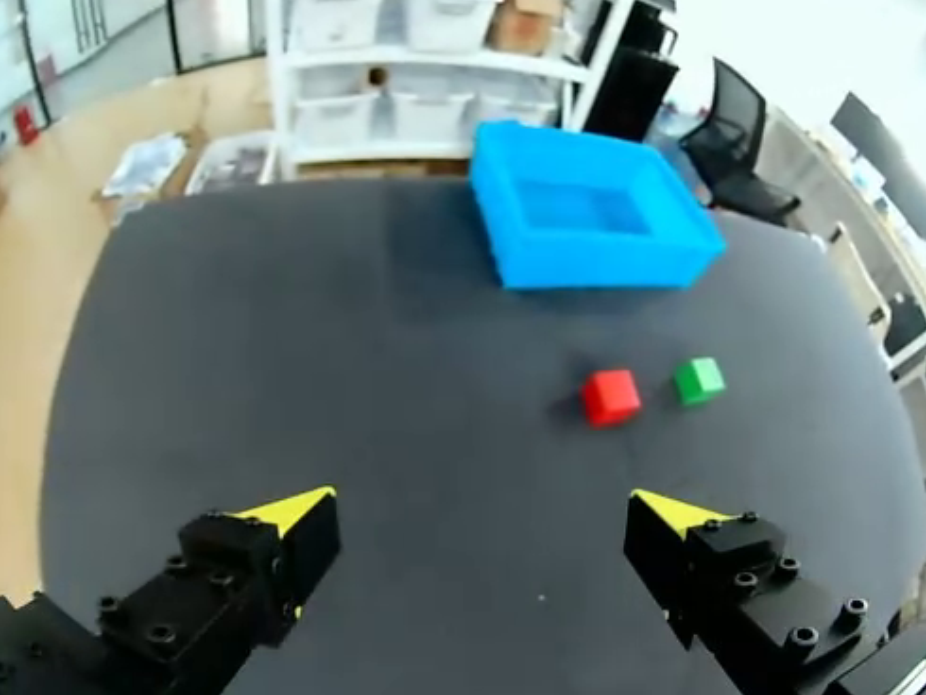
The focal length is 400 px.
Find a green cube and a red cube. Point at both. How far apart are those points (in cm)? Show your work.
Green cube: at (698, 378), depth ≈ 30.3 cm
Red cube: at (609, 391), depth ≈ 27.6 cm
Offset in the image plane ≈ 9.2 cm
Depth offset = 30.3 - 27.6 = 2.7 cm
Distance = √(offset in the image plane² + depth offset²) = √(9.2² + 2.7²) = 9.6 cm
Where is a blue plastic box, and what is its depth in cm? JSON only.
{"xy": [584, 208], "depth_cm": 42.2}
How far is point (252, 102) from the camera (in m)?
1.635
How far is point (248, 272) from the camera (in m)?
0.288
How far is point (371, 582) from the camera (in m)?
0.202
